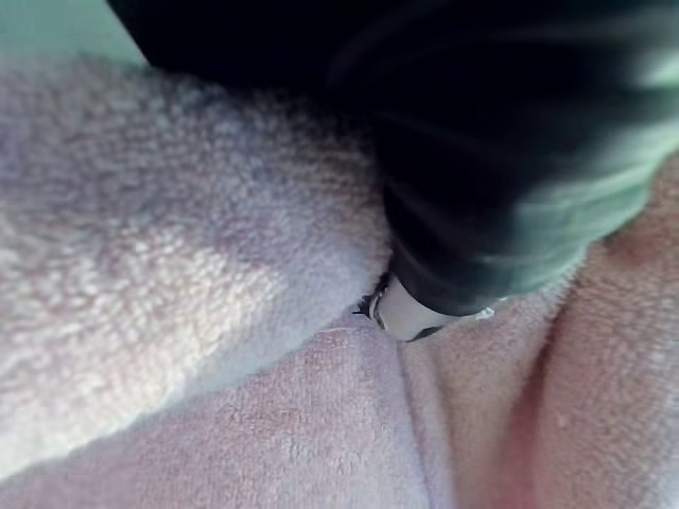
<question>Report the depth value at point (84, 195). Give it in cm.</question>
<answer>Close to 6.2cm.</answer>
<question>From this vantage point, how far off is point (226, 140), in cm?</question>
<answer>It's roughly 6.9cm from the lens.</answer>
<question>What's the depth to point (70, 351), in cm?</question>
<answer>About 6.8cm.</answer>
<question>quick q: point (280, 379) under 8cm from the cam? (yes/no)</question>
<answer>no</answer>
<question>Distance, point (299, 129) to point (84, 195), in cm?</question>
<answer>Roughly 4.5cm in a straight line.</answer>
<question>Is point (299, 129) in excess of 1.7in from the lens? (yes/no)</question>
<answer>yes</answer>
